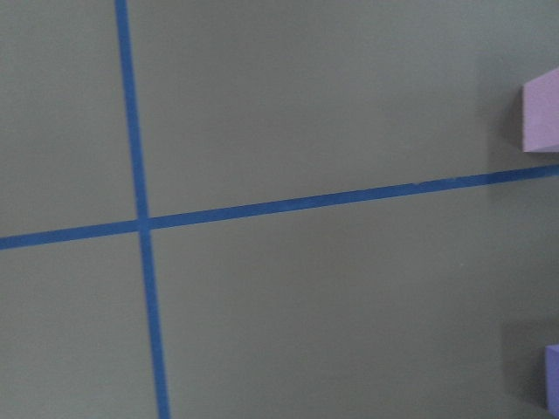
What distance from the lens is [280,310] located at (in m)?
0.347

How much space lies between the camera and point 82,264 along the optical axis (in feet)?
1.108

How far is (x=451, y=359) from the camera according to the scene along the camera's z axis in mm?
354

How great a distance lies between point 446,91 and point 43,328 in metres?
0.398

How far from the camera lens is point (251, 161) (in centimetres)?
34.4

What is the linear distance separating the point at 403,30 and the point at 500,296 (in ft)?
0.813

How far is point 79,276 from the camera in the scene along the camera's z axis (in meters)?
0.338

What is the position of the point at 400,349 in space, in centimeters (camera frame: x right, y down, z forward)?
(10.5, 12.0, 35.2)

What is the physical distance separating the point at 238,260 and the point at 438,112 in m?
0.216

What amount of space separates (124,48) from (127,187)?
0.380ft

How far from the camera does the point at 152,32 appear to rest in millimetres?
339

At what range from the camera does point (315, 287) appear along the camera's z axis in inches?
13.70

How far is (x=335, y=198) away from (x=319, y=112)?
0.075 metres

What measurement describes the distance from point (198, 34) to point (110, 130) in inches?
4.31

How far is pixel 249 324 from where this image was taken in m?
0.345

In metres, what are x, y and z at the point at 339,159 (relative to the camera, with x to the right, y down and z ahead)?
(0.051, -0.045, 0.348)

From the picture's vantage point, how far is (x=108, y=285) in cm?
33.9

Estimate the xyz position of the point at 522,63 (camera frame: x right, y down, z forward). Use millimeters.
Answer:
(215, -131, 357)
